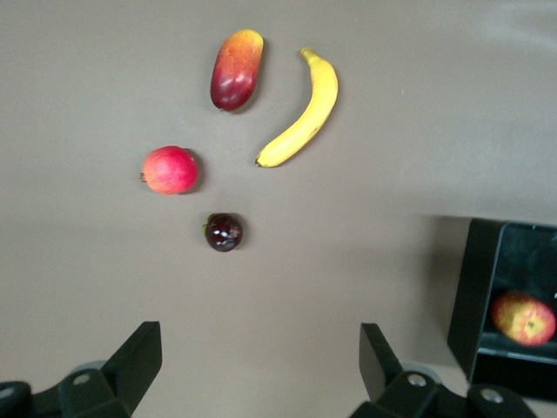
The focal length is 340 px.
Which way would a fan aimed from the apple at 520,317 at the banana at 289,143 push the air, left or right as seen by the camera?
1: left
2: right

1

Which way should the wrist shift in the image, left or right, to go from hovering above the small dark fruit at 223,226 to hovering above the apple at 520,317?
1: left
2: right

2

